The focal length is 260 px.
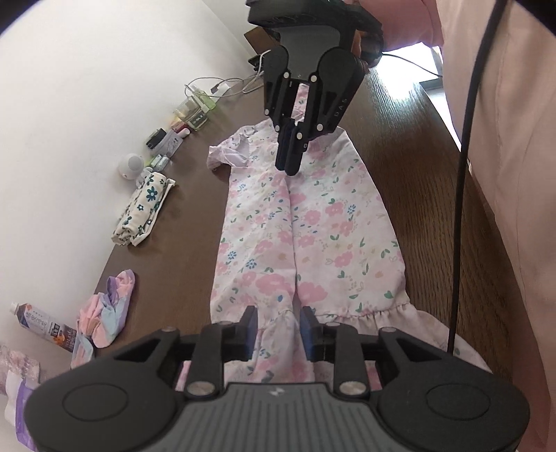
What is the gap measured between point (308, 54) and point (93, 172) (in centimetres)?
72.5

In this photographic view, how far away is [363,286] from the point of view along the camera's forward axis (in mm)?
175

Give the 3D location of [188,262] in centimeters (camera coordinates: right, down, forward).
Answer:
(-12.3, 1.5, 34.2)

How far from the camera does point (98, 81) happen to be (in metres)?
0.593

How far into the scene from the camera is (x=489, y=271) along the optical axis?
0.433 feet

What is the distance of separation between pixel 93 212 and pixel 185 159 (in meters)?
0.320

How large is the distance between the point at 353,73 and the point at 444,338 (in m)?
0.218

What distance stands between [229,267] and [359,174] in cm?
15.9

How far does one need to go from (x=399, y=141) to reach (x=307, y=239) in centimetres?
15.2

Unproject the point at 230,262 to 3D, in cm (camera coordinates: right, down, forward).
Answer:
(-4.9, 1.1, 25.9)

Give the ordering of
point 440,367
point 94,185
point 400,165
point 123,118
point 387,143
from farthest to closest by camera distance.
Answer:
point 123,118 > point 94,185 > point 387,143 > point 400,165 > point 440,367

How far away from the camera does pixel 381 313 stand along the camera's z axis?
157mm

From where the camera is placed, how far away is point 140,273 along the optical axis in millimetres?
427

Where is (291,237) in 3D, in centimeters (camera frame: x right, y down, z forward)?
(1.3, -1.3, 24.1)

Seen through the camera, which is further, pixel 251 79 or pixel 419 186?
pixel 251 79

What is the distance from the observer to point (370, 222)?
7.89 inches

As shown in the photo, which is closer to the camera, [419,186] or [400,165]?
[419,186]

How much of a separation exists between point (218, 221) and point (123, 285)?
237 millimetres

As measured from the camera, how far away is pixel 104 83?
24.11 inches

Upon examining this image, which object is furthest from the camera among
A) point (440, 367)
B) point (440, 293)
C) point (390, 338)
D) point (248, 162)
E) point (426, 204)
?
point (248, 162)

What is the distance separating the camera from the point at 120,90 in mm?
673

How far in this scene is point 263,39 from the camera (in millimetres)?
1096
